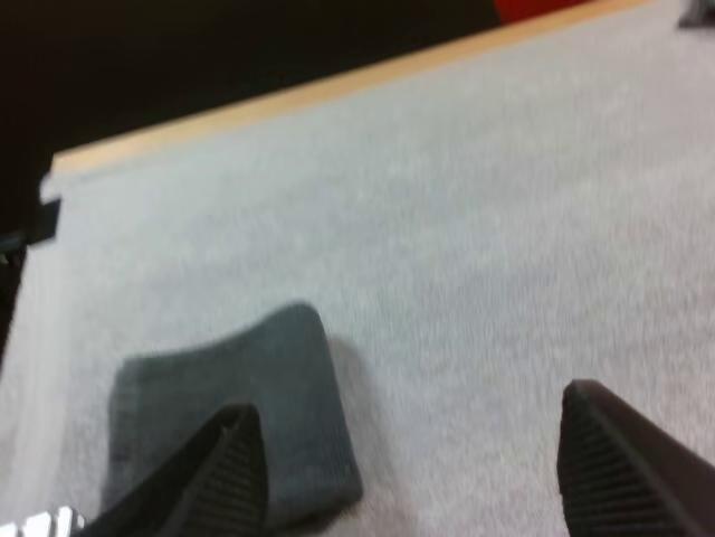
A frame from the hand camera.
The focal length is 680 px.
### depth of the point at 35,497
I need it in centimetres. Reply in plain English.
The range from the camera to the point at 35,497 is 41.6 centimetres.

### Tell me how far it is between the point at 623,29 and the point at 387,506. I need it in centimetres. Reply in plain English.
A straight line from the point at 623,29 to the point at 387,506 would be 47.4 centimetres long.

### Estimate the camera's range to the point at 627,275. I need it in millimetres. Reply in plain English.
Measured from the camera, the point at 627,275 is 443 millimetres away.

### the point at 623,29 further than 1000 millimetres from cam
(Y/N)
N

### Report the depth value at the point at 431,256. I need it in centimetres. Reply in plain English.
From where the picture was taken, the point at 431,256 is about 48.5 centimetres away.

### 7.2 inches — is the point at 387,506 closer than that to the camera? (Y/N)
N

